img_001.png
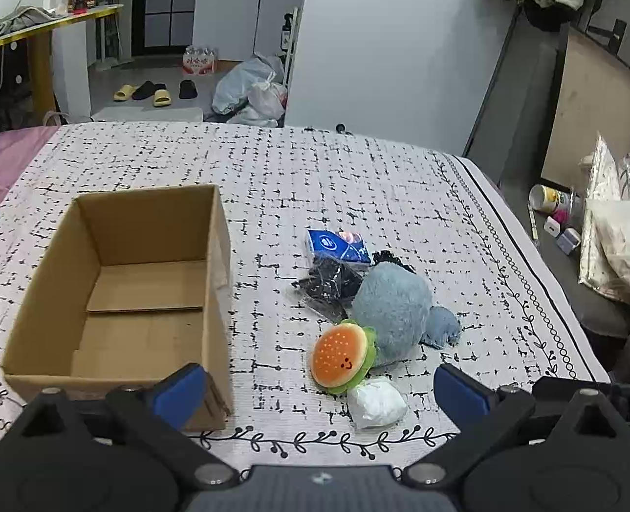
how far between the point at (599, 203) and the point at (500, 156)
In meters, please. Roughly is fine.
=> around 0.88 metres
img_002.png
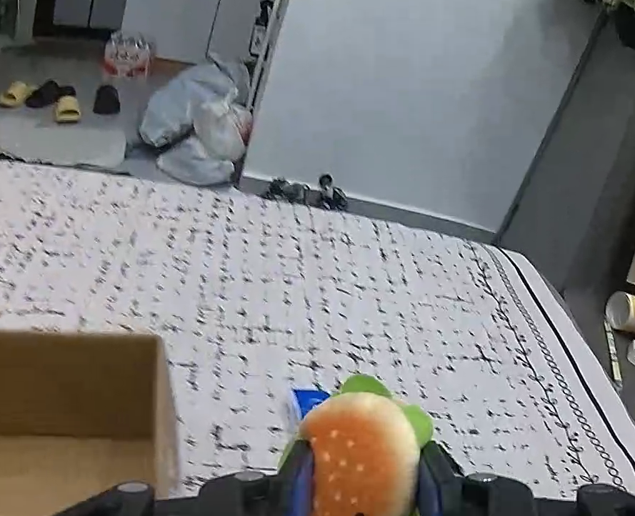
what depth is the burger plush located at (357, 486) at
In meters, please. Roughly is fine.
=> around 0.12 metres
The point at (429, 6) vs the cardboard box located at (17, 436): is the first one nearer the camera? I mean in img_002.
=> no
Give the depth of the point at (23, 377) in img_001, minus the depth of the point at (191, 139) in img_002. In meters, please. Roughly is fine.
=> -1.51 metres
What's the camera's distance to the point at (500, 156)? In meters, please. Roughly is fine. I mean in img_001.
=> around 1.37 metres
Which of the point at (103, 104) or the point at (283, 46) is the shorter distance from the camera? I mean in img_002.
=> the point at (283, 46)
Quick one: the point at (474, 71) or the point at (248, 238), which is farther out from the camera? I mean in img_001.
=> the point at (474, 71)
